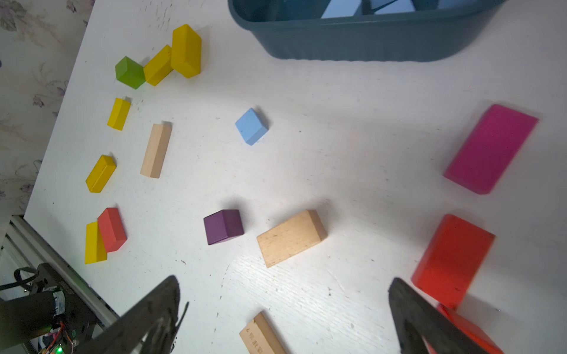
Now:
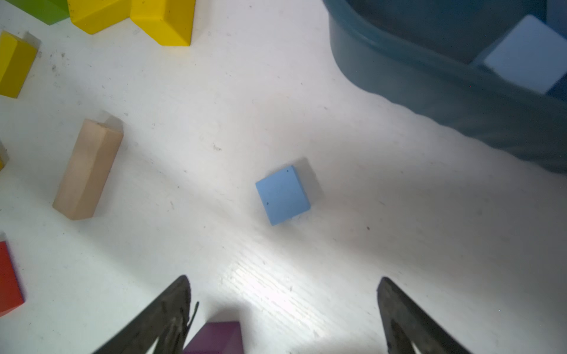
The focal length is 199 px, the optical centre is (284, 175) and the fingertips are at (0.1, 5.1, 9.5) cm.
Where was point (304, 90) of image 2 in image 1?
[257, 73]
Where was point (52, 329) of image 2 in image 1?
[141, 250]
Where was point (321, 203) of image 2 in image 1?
[274, 127]
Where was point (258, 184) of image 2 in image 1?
[237, 123]
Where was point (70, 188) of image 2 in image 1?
[148, 160]
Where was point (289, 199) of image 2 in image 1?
[254, 128]
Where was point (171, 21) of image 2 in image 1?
[188, 61]
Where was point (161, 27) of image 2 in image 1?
[184, 66]
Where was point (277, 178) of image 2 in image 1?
[246, 117]
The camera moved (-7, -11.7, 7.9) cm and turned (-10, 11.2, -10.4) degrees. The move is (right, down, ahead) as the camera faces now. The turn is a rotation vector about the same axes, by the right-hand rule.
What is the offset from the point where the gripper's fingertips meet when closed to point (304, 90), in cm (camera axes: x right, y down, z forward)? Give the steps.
Same point in image 1: (257, 73)
Lens distortion: small, but non-square pixels can throw off triangulation
Estimated depth ≈ 14.5 cm
Right of the camera ≈ 1.5 cm
Down from the camera ≈ -5.8 cm
Offset = (right, down, depth) - fingertips = (1.5, -5.8, 14.5) - (0.1, 5.1, 9.5) = (1.4, -10.9, 5.0) cm
If I closed now, would that point be between the fingertips? no
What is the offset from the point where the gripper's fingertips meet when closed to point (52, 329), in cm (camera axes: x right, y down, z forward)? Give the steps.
Same point in image 1: (141, 250)
Lens distortion: small
Corrected for the turn = (141, 250) rotated by (10, -11.2, 10.4) degrees = (69, 189)
Parallax in y = 189 - 329 = -140 px
Pixels from centre = 189 - 175 = 14 px
Depth = (focal length · move down - pixels from centre · move ahead) / parallax = (199 · (-11.7) - 14 · 7.9) / (-140) = (-2328.3 - 110.6) / (-140) = -2438.9 / (-140) = 17.4 cm
Right of the camera ≈ -20.3 cm
Down from the camera ≈ 12.6 cm
Offset = (right, down, depth) - fingertips = (-20.3, 12.6, 17.4) - (0.1, 5.1, 9.5) = (-20.4, 7.5, 7.9) cm
If I closed now, would that point be between the fingertips? no
